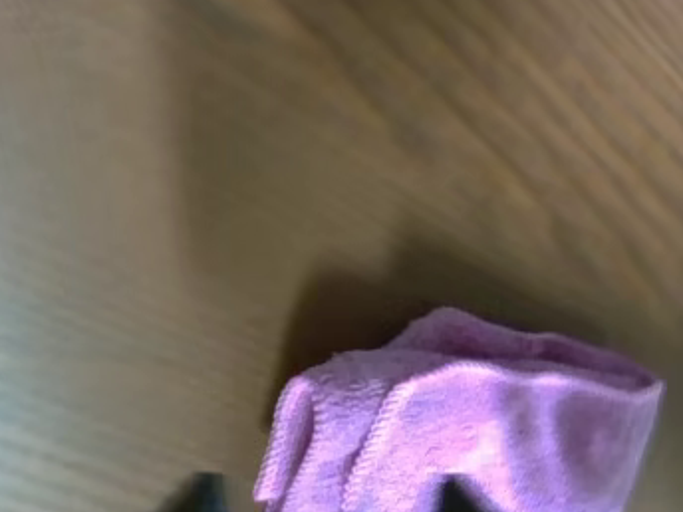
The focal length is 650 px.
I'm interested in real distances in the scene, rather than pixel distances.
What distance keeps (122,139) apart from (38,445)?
0.313 feet

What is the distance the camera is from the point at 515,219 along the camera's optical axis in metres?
0.25

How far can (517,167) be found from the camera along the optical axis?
0.24m

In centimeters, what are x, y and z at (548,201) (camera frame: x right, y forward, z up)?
(8.0, 25.2, 2.1)

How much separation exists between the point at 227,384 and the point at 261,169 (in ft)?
0.23

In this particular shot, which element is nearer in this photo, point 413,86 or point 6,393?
point 6,393

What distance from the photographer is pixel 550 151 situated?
248 millimetres

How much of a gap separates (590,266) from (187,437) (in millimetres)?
174

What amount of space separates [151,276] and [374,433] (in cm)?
8.1

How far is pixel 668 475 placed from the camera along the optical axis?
32.3 cm

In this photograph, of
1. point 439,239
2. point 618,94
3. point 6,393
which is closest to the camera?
point 6,393

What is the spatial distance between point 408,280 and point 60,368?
11.9 centimetres

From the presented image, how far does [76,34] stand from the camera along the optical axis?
0.565 feet

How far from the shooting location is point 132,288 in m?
0.19

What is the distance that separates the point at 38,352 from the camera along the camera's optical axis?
0.606 ft

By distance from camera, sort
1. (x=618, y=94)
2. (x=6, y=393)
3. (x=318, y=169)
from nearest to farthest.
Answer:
1. (x=6, y=393)
2. (x=318, y=169)
3. (x=618, y=94)

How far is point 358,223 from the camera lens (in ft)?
0.72

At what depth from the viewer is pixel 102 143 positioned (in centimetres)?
18.0

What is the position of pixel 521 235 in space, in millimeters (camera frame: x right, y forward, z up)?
(69, 250, 8)

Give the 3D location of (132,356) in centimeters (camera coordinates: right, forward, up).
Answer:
(-6.5, 19.7, -3.1)

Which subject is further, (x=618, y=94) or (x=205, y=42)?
(x=618, y=94)

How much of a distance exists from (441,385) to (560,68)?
129 mm

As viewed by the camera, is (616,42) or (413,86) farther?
(616,42)
